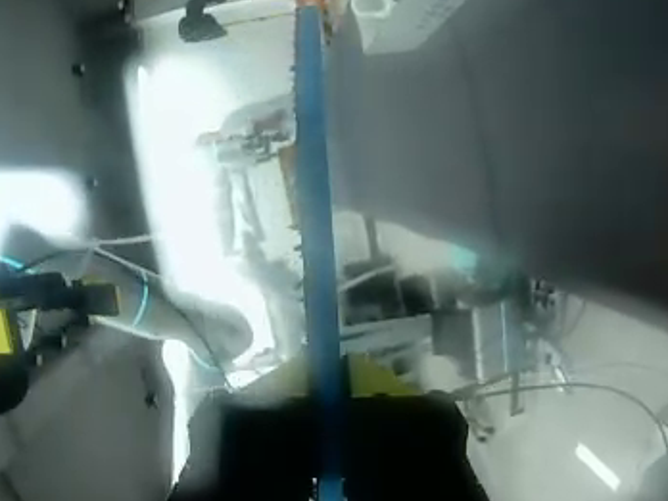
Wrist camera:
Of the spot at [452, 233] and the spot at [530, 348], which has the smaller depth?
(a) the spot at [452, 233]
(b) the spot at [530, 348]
(a)
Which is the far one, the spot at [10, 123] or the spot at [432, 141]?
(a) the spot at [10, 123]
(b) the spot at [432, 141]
(a)
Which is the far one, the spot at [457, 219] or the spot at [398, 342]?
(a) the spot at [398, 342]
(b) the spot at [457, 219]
(a)
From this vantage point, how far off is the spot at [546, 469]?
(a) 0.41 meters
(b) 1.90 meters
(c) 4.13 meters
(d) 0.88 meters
(b)
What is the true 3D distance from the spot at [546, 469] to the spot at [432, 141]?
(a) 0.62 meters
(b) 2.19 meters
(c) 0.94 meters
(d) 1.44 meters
(b)
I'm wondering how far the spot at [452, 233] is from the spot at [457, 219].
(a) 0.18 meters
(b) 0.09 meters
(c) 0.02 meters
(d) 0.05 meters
(d)
